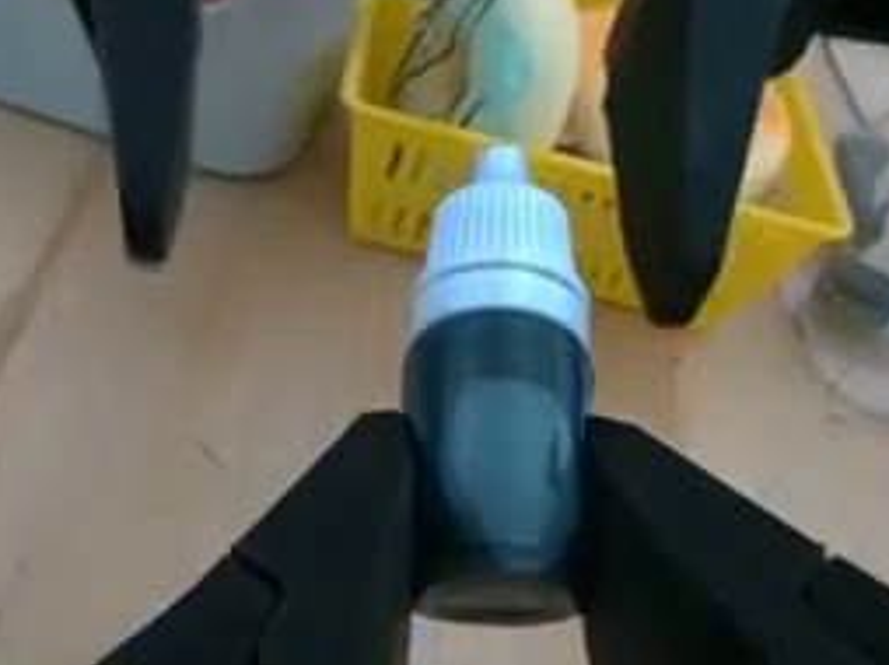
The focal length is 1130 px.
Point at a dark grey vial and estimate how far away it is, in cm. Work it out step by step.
Position in the image: (498, 407)
Edges: (402, 376), (591, 392)
Apparent size = √((591 - 402)² + (392 - 376)²) = 190 px
Physical size ≈ 1.7 cm
Distance from the camera = focal length × physical size / apparent size = 1130 × 1.7 / 190 = 10.1 cm
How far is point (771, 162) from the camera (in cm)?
34.6
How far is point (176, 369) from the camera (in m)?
0.303
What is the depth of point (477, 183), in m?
0.119
